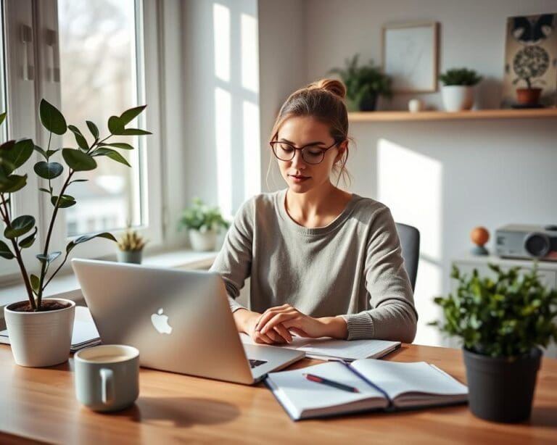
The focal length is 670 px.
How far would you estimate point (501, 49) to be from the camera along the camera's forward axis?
10.00 feet

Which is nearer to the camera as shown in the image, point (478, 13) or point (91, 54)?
point (91, 54)

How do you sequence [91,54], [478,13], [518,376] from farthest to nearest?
[478,13] > [91,54] > [518,376]

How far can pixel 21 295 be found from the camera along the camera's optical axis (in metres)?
2.06

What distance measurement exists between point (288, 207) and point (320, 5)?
71.1 inches

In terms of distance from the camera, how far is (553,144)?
3.01 m

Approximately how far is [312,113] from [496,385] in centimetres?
95

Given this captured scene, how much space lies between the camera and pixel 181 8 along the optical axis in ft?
9.87

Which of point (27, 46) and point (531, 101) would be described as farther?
point (531, 101)

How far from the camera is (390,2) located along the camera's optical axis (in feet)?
10.6

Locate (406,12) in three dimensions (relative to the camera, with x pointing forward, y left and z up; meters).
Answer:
(3.19, -0.61, 1.00)

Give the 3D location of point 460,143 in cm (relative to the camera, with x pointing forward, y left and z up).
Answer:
(316, -86, 37)

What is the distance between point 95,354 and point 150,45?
199 centimetres

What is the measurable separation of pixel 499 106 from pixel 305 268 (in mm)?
1714

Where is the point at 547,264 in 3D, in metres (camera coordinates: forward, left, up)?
(2.73, -1.10, -0.17)

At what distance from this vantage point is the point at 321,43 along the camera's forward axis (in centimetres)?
338

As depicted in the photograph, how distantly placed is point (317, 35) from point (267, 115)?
0.64 meters

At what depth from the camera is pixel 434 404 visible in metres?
1.08

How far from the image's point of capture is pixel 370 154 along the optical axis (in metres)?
3.35

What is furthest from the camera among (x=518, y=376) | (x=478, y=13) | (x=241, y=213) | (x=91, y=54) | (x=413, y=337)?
(x=478, y=13)

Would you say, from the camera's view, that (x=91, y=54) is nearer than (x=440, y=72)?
Yes

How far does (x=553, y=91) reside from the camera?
9.75 feet

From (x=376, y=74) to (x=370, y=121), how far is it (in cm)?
24
